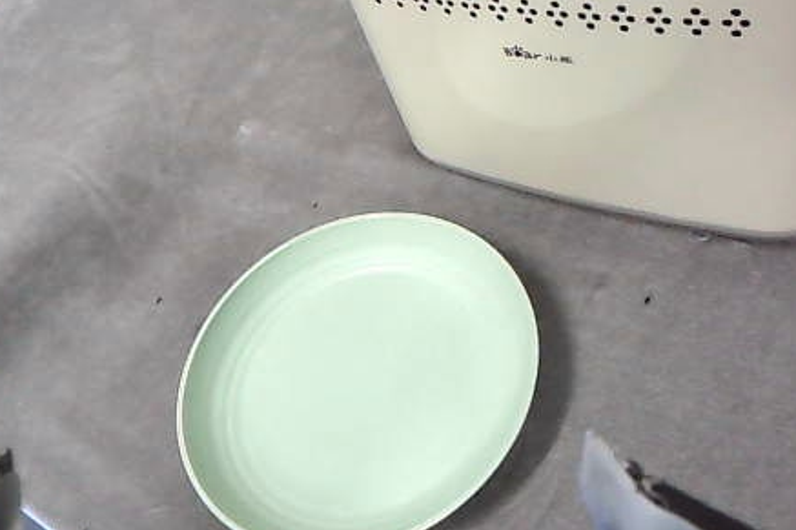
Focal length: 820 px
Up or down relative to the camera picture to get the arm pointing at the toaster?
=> up
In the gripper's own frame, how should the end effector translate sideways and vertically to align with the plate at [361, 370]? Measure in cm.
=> right: 2.9 and down: 11.6
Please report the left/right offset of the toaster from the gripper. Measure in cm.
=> right: 13.2
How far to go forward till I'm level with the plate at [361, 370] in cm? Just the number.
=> 28.4
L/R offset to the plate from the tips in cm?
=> right: 2.9
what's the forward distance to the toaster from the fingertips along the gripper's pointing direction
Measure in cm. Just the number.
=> 21.6
